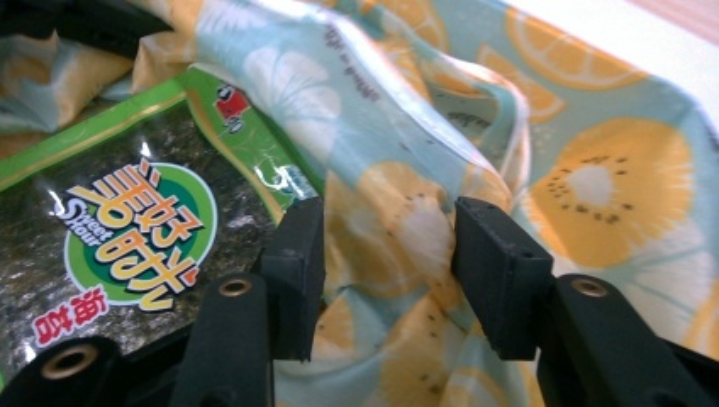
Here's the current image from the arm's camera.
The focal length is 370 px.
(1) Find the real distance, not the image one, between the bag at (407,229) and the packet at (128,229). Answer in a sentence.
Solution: A string stretched from the bag at (407,229) to the packet at (128,229) would measure 0.10 m.
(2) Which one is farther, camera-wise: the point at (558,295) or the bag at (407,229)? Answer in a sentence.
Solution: Looking at the point at (558,295) and the bag at (407,229), the one further back is the bag at (407,229).
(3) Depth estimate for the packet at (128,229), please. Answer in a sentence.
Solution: From the lens, the packet at (128,229) is about 0.13 m away.
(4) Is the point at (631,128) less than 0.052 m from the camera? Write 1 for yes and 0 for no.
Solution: 0
